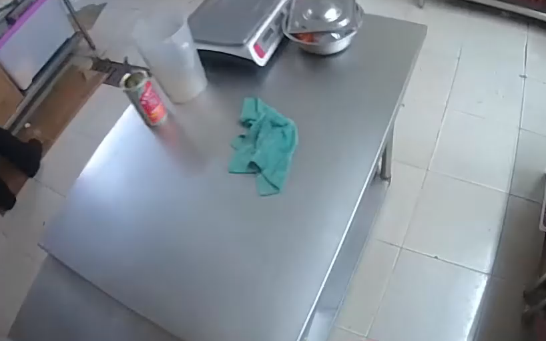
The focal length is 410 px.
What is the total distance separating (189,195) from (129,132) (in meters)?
0.302

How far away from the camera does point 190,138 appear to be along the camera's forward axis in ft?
3.202

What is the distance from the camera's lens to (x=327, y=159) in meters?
0.869

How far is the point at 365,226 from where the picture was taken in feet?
5.075

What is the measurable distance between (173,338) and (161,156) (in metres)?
0.427

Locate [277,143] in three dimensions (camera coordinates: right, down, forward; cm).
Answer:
(1.0, -5.8, 89.7)

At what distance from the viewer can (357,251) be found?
1.500 m

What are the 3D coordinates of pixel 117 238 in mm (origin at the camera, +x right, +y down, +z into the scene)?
(-348, 151, 860)

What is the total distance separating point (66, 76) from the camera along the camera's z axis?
2692mm

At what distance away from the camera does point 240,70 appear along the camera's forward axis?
110.6 centimetres

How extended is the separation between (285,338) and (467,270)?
1.079 metres

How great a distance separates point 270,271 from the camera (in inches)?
29.65

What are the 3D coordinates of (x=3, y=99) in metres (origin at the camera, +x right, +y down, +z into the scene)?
(-1.802, -0.463, 2.270)

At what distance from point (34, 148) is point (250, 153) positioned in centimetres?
206.9

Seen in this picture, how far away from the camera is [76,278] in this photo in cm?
85.3

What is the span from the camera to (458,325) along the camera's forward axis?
137.1 cm
